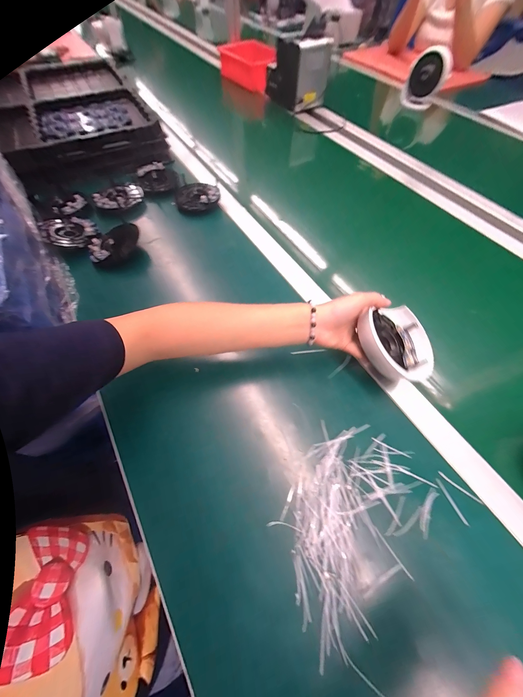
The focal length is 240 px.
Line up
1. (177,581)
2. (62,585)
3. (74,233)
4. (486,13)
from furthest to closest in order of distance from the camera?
(486,13) → (74,233) → (177,581) → (62,585)

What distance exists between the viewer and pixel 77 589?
0.202 meters

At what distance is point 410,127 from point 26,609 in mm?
1565

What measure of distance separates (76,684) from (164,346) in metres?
0.261

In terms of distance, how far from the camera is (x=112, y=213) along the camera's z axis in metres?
0.506

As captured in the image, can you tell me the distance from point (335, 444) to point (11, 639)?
30.9 cm

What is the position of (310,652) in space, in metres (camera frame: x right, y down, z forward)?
(0.046, 0.281, 0.223)

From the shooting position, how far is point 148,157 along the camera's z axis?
0.578 metres

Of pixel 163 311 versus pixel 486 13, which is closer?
pixel 163 311

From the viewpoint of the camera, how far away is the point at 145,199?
537 millimetres

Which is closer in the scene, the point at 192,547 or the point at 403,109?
the point at 192,547

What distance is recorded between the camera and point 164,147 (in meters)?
0.602

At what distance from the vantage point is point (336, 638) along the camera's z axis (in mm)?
226

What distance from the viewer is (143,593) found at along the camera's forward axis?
0.286 m

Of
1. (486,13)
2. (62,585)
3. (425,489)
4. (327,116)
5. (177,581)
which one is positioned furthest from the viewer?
(486,13)

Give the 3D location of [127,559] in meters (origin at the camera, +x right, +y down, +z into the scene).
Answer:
(-0.149, 0.234, 0.267)

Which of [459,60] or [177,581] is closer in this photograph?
[177,581]

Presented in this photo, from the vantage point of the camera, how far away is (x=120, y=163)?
0.585 metres

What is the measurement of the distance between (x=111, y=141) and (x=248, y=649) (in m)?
0.892

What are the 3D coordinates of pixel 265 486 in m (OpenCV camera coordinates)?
(0.005, 0.164, 0.287)

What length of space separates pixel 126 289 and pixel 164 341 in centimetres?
38.6

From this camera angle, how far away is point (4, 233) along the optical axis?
1.064ft

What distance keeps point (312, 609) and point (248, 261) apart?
1.630ft
